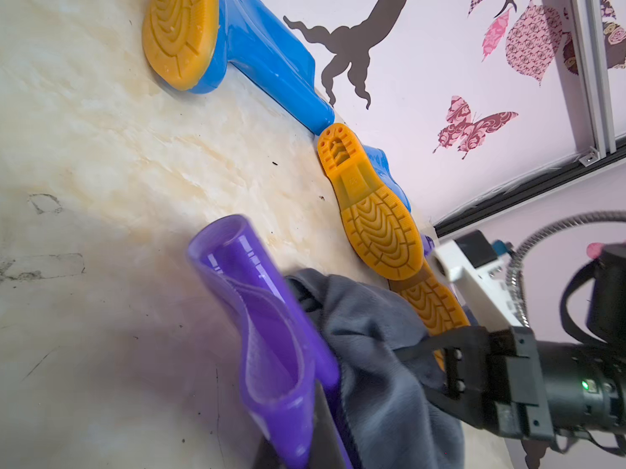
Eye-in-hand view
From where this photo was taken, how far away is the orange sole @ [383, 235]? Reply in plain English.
The range from the camera to the orange sole @ [383, 235] is 38.4cm.
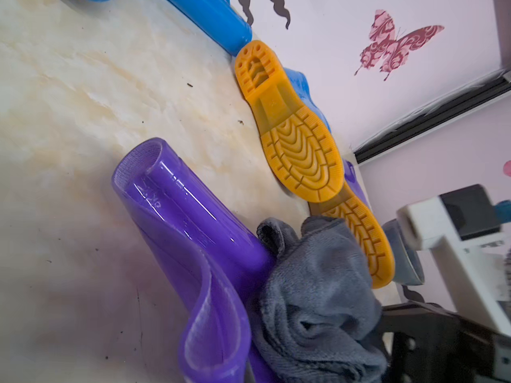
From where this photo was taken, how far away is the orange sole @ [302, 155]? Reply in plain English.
The range from the camera to the orange sole @ [302, 155] is 36.3cm.
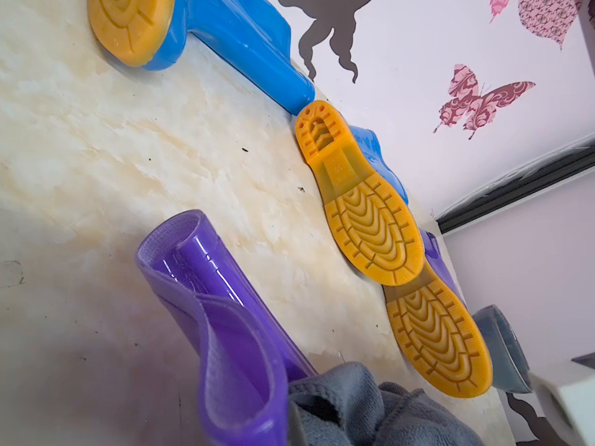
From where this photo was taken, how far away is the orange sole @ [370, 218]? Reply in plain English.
The range from the camera to the orange sole @ [370, 218] is 38.4cm.
